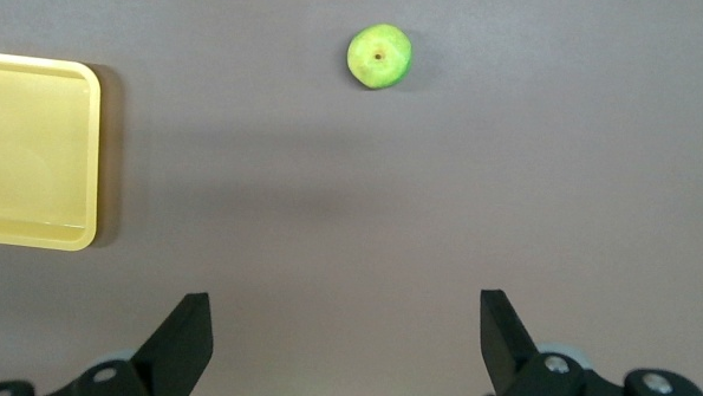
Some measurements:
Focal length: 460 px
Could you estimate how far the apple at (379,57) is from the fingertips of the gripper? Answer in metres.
0.419 meters
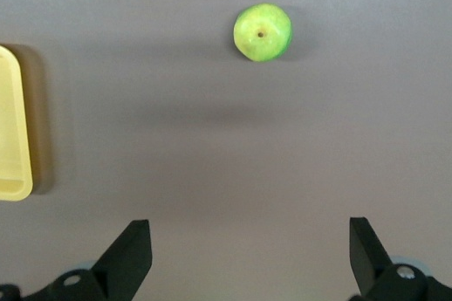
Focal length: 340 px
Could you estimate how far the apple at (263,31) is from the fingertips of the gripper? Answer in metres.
0.321 meters
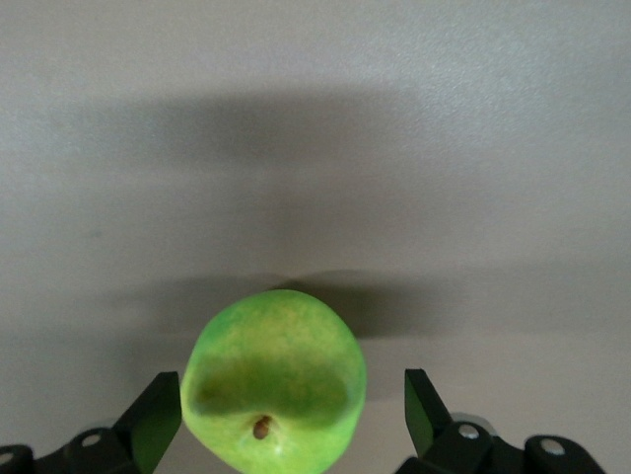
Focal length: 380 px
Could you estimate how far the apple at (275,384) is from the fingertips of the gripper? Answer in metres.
0.022 meters
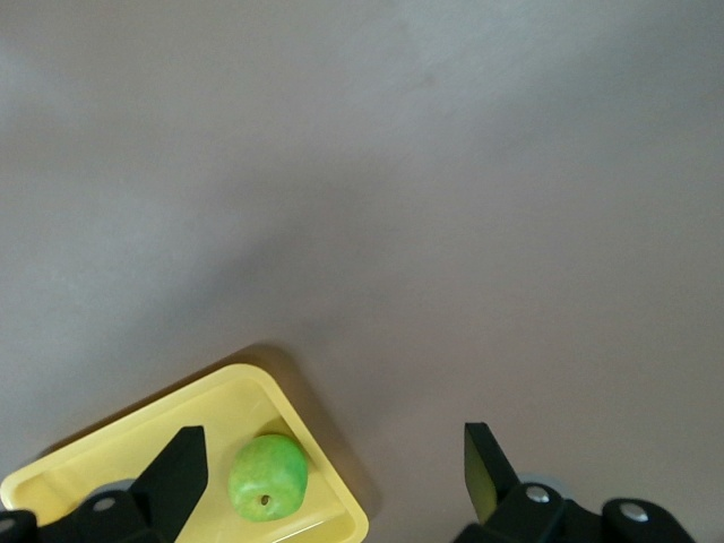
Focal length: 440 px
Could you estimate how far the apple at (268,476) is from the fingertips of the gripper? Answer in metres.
0.296 meters
